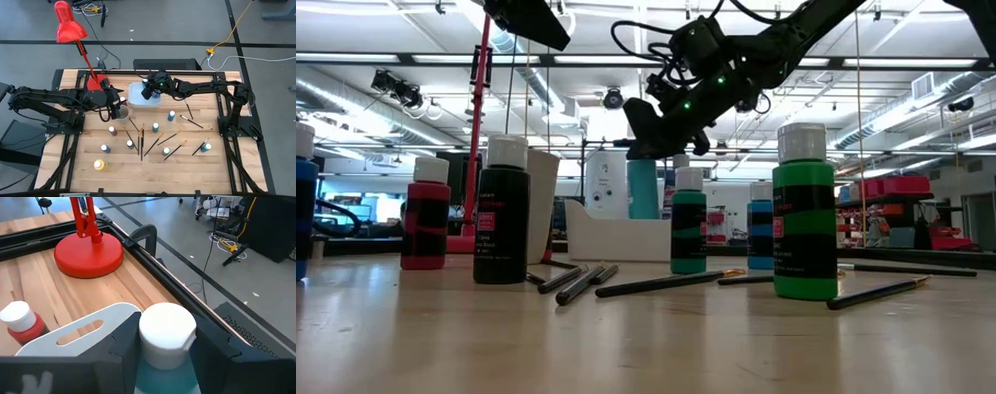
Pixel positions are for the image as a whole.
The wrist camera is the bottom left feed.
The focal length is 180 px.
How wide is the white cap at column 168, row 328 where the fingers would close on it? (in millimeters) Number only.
26

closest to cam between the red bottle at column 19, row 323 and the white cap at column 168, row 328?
white cap

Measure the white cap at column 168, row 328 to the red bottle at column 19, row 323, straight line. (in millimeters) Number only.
172

